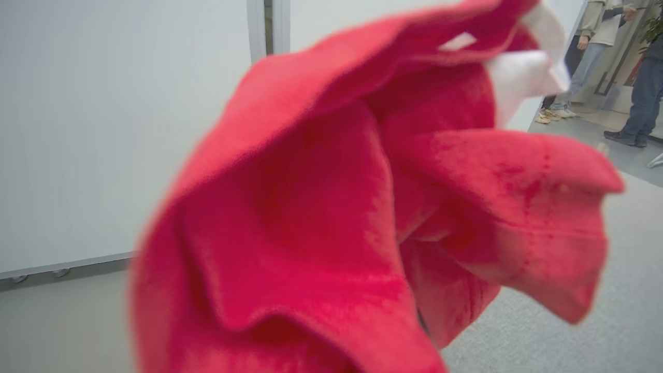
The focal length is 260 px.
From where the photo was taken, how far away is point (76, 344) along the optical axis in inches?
19.80

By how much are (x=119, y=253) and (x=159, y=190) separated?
0.822ft

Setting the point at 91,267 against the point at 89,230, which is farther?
the point at 91,267

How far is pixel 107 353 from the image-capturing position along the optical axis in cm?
49.8

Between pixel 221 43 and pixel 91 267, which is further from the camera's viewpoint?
pixel 91 267

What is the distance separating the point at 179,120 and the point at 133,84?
103 millimetres

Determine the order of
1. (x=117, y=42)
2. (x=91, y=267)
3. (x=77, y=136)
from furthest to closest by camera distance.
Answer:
(x=91, y=267)
(x=77, y=136)
(x=117, y=42)

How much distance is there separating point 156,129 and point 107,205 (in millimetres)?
228

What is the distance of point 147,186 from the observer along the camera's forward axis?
0.595 meters

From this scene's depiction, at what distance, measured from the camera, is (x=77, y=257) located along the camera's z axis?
62.1 centimetres

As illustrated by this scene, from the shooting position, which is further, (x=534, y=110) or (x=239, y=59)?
(x=534, y=110)

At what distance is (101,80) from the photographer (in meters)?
0.463

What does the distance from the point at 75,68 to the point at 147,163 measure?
21.7 centimetres

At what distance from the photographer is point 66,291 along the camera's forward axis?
0.598 metres

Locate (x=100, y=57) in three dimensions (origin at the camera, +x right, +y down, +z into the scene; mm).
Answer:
(-422, -236, 445)

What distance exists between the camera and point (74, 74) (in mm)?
443

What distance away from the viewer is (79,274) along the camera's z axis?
0.644m

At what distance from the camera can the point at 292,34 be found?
1.792ft

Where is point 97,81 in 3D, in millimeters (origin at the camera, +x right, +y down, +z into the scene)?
(-443, -199, 463)

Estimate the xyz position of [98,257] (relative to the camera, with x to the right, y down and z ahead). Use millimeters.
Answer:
(-628, 193, 665)

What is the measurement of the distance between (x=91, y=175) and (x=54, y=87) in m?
0.188

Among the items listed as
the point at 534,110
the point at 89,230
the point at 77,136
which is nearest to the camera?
the point at 77,136
